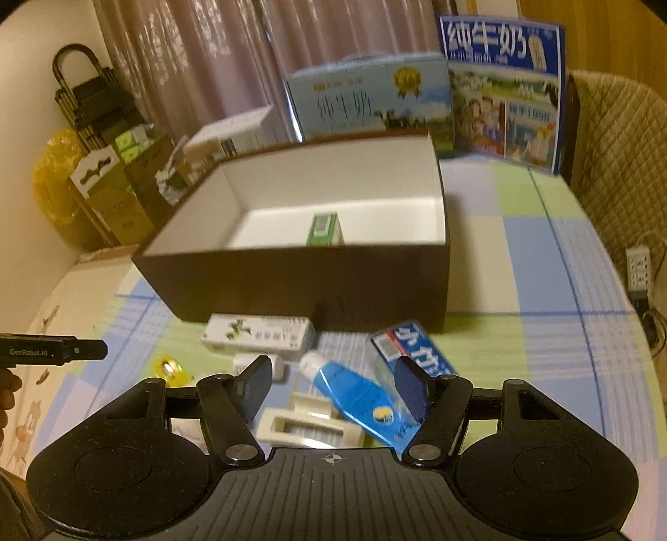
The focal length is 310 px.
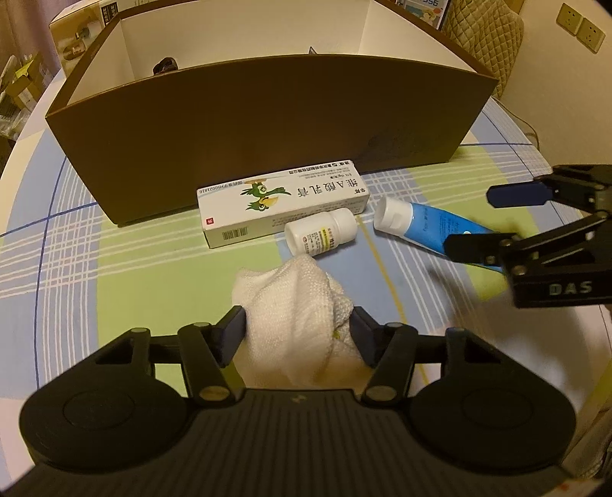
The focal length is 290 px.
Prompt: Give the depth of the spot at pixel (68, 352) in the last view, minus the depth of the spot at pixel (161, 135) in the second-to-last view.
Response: -1.069 m

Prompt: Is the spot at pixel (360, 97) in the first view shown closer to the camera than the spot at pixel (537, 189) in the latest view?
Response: nope

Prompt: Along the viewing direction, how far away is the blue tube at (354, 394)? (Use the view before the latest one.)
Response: approximately 0.258 m

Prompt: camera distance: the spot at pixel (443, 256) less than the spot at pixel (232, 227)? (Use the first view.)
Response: yep

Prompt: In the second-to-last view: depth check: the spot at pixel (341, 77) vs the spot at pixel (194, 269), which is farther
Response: the spot at pixel (341, 77)

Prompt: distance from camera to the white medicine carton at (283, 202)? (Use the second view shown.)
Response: approximately 0.200 m

